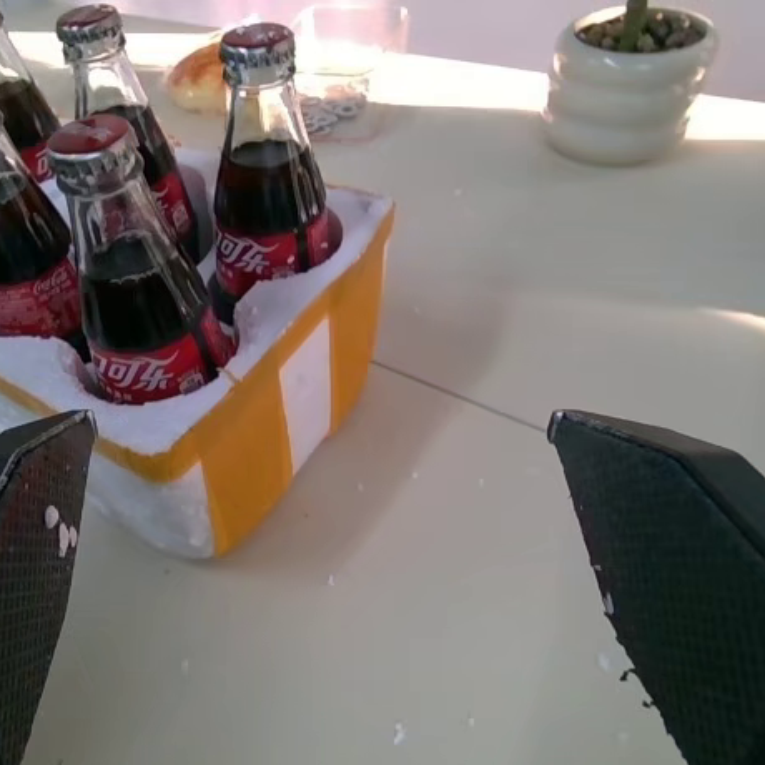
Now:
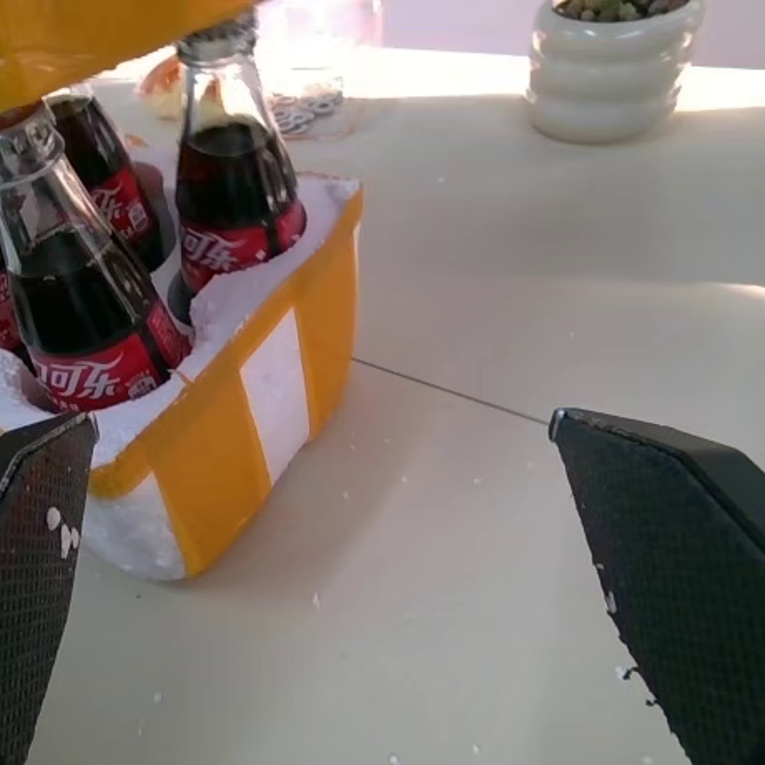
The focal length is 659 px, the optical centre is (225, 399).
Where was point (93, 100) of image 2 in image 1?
[148, 108]
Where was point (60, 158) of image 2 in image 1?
[138, 176]
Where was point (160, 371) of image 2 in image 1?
[208, 369]
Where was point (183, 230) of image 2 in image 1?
[220, 234]
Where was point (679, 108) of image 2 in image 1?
[688, 137]
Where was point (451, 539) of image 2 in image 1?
[456, 533]
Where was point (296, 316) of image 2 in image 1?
[330, 324]
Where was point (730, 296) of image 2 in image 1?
[725, 322]
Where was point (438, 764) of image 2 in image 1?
[438, 732]
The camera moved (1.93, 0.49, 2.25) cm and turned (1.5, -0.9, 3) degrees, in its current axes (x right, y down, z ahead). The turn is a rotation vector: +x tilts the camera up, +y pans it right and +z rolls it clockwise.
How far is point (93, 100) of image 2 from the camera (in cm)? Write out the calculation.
Same point in image 1: (148, 108)
Lens distortion: small
Corrected for the turn = (148, 108) rotated by (-1.5, 0.9, -3) degrees = (145, 133)
Parallax in x = 145 − 93 = 52 px
Pixels from centre = 145 − 225 = -80 px
Depth = (focal length × move right − pixels from centre × move ahead) ÷ parallax = (659 × 1.93 − (-80) × 2.25) ÷ 52 = (1271.87 − (-180)) ÷ 52 = 1451.87 ÷ 52 = 27.9 cm
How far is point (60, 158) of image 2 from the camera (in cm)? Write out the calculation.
Same point in image 1: (138, 176)
Lens distortion: small
Corrected for the turn = (138, 176) rotated by (-1.5, 0.9, -3) degrees = (138, 200)
Parallax in x = 138 − 60 = 78 px
Pixels from centre = 138 − 225 = -87 px
Depth = (focal length × move right − pixels from centre × move ahead) ÷ parallax = (659 × 1.93 − (-87) × 2.25) ÷ 78 = (1271.87 − (-195.75)) ÷ 78 = 1467.62 ÷ 78 = 18.8 cm
